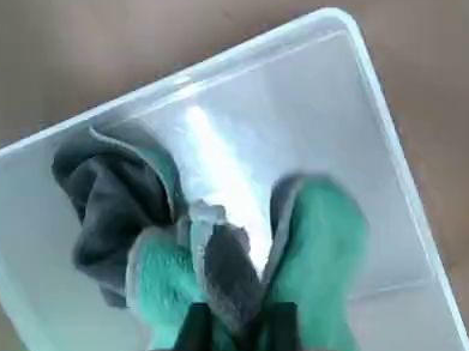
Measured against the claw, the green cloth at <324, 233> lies right.
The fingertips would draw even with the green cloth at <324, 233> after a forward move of 1cm.
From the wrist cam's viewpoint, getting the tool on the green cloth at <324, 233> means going up.
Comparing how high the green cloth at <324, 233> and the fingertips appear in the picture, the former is higher.
